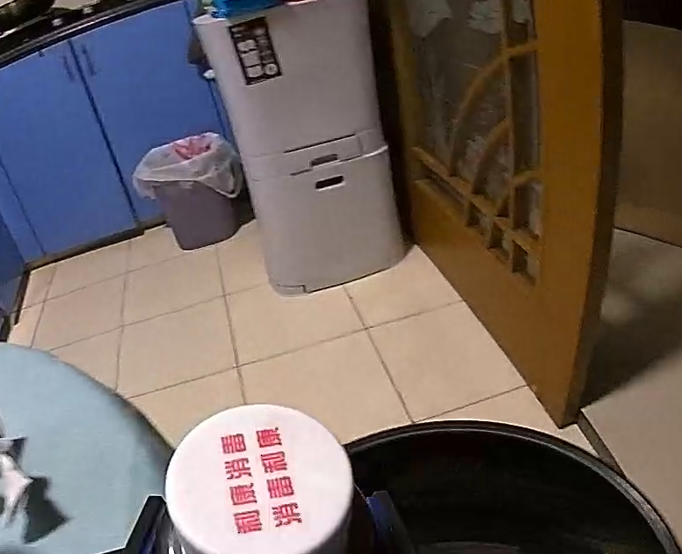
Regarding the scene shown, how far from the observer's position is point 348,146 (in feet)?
3.95

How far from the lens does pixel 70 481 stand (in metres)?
0.22

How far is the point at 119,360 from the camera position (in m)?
1.25

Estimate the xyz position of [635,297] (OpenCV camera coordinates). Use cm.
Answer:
(68.6, 2.1, 112.4)

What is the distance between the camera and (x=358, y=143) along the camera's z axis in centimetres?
121.2

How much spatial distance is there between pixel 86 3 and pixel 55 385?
6.361 ft

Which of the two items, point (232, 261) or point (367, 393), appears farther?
point (232, 261)

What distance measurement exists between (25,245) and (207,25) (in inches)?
45.66

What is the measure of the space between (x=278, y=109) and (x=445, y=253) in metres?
0.51

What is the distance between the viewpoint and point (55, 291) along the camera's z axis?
63.11 inches

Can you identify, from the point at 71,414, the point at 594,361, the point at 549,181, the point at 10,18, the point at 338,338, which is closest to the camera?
the point at 71,414

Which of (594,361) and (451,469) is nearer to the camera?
(451,469)

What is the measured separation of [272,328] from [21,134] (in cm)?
107.9

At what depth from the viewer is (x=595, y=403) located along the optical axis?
0.90 meters

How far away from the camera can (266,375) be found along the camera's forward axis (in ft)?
3.72

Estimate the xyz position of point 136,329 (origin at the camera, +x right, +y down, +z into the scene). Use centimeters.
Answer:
(-53.7, 13.0, 135.0)

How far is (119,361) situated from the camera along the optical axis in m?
1.24

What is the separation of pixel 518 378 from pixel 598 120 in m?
0.58

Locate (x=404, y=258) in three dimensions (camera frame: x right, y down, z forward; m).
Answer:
(0.168, -0.052, 1.423)

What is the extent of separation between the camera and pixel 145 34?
4.840ft

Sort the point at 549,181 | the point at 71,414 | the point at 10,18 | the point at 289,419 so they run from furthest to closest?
the point at 10,18 → the point at 549,181 → the point at 71,414 → the point at 289,419

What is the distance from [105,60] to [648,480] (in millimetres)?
1740

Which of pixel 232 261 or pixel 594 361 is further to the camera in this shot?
pixel 232 261
